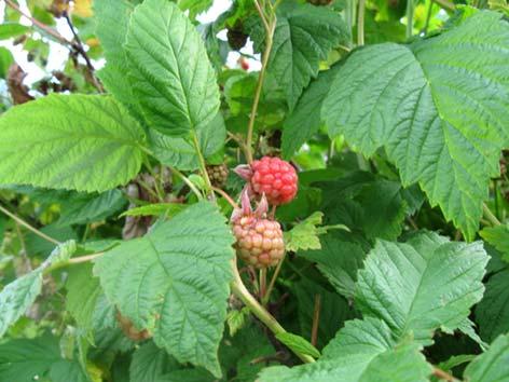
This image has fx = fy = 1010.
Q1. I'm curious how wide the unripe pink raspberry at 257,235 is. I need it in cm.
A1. Roughly 1.6 cm.

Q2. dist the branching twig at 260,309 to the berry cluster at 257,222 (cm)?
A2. 3.0 cm or so.

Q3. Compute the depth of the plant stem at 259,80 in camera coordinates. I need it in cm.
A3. Close to 43.3 cm.

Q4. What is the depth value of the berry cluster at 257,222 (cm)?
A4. Its depth is about 35.1 cm.

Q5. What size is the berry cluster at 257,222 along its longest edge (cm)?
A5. close to 3.9 cm

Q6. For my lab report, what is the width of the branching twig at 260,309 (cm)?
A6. Probably around 0.4 cm.

